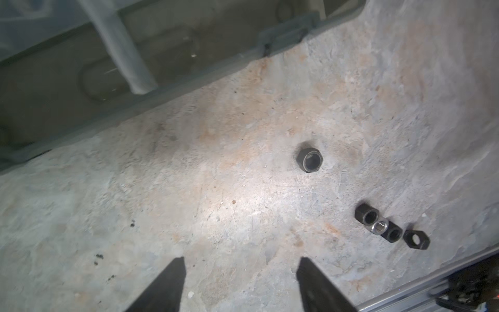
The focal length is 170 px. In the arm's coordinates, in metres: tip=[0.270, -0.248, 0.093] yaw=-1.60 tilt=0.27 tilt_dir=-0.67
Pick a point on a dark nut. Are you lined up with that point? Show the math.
Dark nut: at (366, 213)
Spot straight below the gripper: (225, 198)
Offset right in the image ≈ 0.160 m
Offset up in the image ≈ -0.026 m
Image right, in the arm's axes = (cos(yaw), sin(yaw)) = (cos(-1.60), sin(-1.60)) = (-0.029, -1.000)
Image up, in the arm's axes = (-sin(yaw), cos(yaw)) = (1.000, -0.029)
Move = offset right × image right + offset up × image up = 0.160 × (-0.029, -1.000) + (-0.026) × (1.000, -0.029) = (-0.031, -0.159) m
New position = tip + move = (0.270, -0.248) + (-0.031, -0.159) = (0.239, -0.407) m
Length of the move = √((-0.031)² + (-0.159)²) = 0.162 m
Lined up (within 0.02 m)? 0.162 ≥ 0.02, so no
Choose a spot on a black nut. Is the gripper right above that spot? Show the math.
Black nut: at (421, 245)
Spot straight below the gripper: (225, 198)
Offset right in the image ≈ 0.242 m
Offset up in the image ≈ -0.070 m
Image right, in the arm's axes = (cos(yaw), sin(yaw)) = (cos(-1.60), sin(-1.60)) = (-0.029, -1.000)
Image up, in the arm's axes = (-sin(yaw), cos(yaw)) = (1.000, -0.029)
Move = offset right × image right + offset up × image up = 0.242 × (-0.029, -1.000) + (-0.070) × (1.000, -0.029) = (-0.077, -0.240) m
New position = tip + move = (0.270, -0.248) + (-0.077, -0.240) = (0.193, -0.488) m
Length of the move = √((-0.077)² + (-0.240)²) = 0.252 m
Lined up (within 0.02 m)? 0.252 ≥ 0.02, so no
